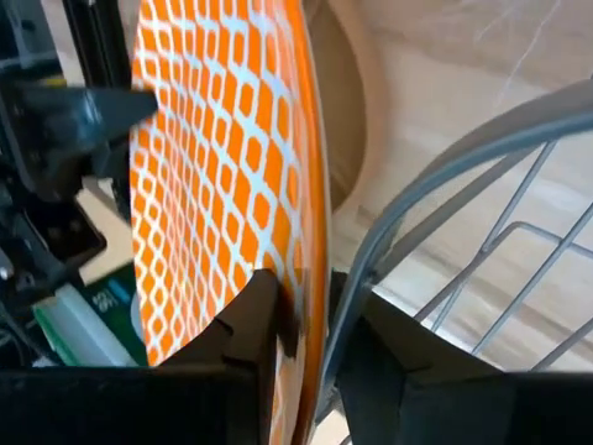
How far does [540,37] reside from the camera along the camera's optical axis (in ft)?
0.508

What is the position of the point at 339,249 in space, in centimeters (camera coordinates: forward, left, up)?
(28.4, -2.9, -1.9)

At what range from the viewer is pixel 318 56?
0.709ft

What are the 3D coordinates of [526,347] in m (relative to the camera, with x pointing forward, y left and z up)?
(0.227, -0.126, -0.069)

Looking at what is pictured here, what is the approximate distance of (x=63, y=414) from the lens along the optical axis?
34mm

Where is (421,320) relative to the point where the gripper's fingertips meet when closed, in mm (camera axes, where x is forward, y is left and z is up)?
(158, -80, -44)

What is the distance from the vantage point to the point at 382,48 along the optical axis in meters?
0.194

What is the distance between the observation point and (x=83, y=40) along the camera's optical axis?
1.192ft

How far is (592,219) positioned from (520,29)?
0.084m

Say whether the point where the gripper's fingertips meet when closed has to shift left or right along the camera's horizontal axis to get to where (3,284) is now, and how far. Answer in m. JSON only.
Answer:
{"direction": "left", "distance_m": 0.189}

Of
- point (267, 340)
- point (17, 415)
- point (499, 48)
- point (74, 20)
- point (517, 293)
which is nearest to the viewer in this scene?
point (17, 415)

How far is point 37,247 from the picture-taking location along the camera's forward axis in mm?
253

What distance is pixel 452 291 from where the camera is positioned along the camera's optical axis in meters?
0.241

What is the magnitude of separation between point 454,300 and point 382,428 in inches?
7.51

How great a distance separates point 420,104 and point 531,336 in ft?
0.452

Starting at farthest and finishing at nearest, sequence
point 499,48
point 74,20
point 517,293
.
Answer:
point 74,20, point 517,293, point 499,48

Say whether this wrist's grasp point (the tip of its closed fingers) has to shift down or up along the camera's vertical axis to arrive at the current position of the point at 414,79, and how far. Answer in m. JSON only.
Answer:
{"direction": "up", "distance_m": 0.088}

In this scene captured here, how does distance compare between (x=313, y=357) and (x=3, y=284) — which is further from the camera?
(x=3, y=284)

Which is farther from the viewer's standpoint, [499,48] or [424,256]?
[424,256]

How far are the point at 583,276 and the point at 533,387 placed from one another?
0.186 meters

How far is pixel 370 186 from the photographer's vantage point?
0.242 meters

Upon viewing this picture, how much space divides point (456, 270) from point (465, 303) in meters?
0.023

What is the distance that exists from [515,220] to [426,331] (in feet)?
0.488

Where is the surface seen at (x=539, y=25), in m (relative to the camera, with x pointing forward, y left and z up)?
(0.153, -0.089, 0.072)

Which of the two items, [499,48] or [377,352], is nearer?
[377,352]

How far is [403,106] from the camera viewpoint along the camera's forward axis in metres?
0.204

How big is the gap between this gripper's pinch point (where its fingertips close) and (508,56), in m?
0.130
